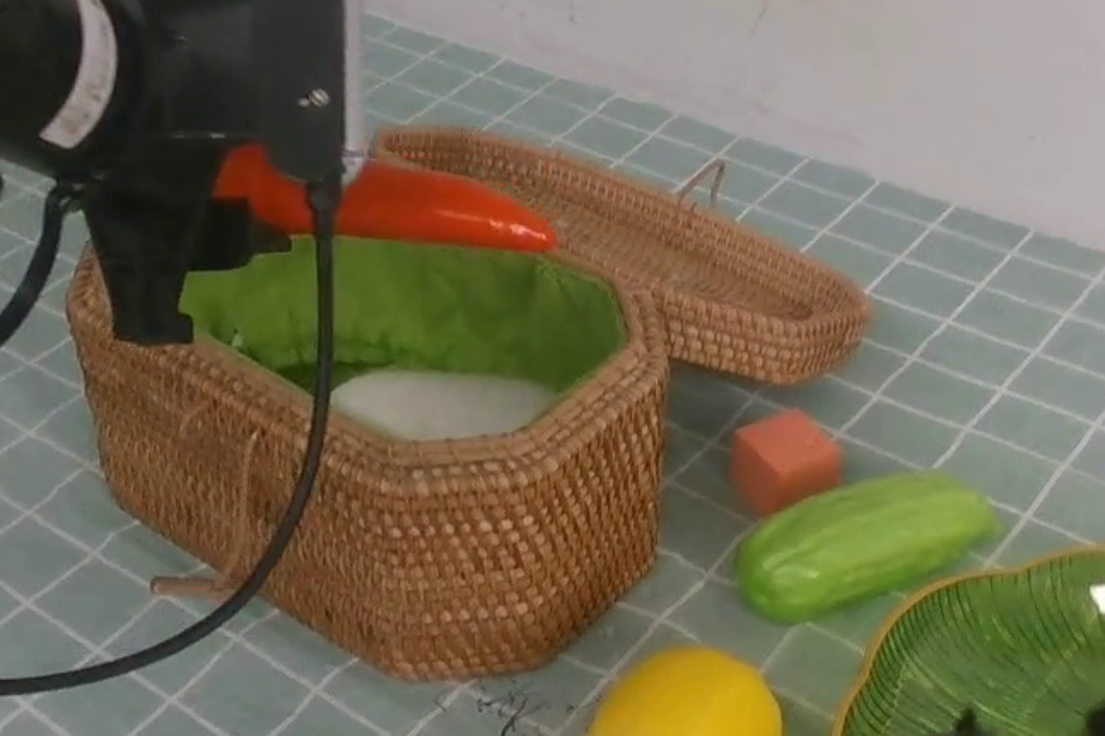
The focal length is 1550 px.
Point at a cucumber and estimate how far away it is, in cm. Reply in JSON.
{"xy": [876, 533], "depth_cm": 66.4}
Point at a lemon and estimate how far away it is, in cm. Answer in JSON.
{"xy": [687, 721], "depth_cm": 57.0}
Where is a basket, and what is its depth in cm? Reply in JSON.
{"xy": [475, 542], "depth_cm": 59.7}
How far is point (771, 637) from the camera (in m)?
0.67
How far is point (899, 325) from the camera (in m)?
0.84
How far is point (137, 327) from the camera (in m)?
0.52
